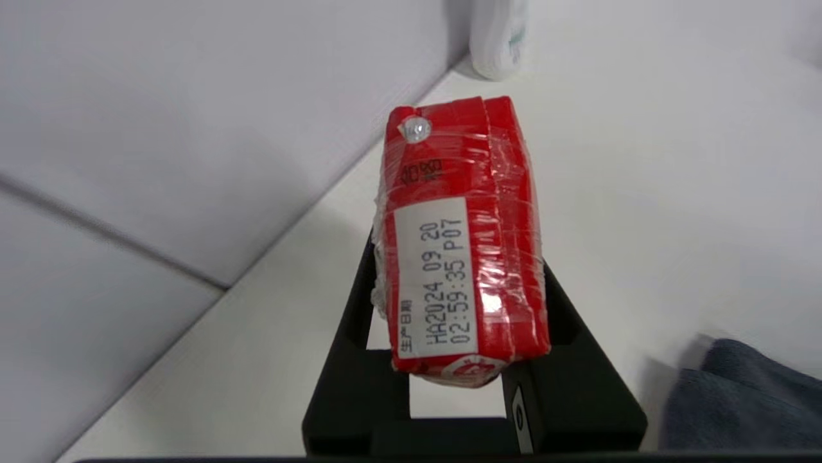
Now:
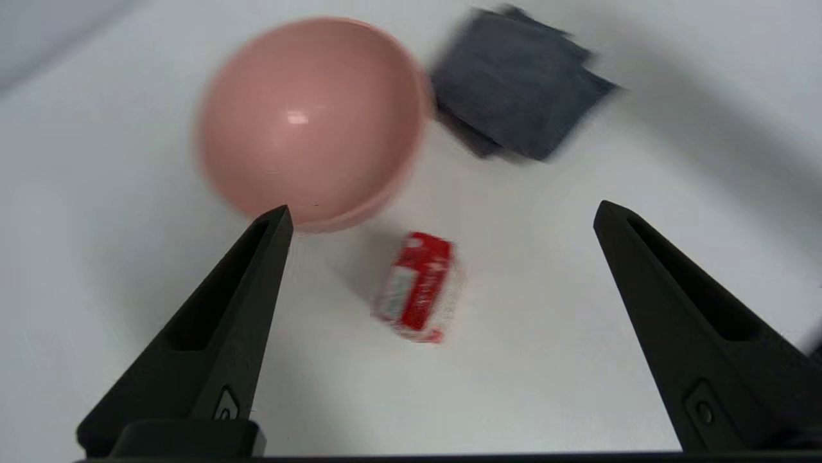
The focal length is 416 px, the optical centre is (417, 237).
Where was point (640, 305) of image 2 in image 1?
on the gripper
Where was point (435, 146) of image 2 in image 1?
out of view
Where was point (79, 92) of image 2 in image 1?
out of view
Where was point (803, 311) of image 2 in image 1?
out of view
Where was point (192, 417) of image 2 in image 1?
on the gripper
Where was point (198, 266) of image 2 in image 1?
out of view
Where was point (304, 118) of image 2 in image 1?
out of view
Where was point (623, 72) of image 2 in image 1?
out of view
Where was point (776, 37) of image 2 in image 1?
out of view
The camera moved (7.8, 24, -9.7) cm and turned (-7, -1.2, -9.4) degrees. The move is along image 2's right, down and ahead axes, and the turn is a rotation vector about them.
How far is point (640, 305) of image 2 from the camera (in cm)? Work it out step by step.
Same point in image 1: it moves with the camera, so can't triangulate
Depth: about 10.2 cm
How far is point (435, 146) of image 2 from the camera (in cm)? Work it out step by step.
Same point in image 1: out of view, so can't triangulate
Depth: about 32.8 cm
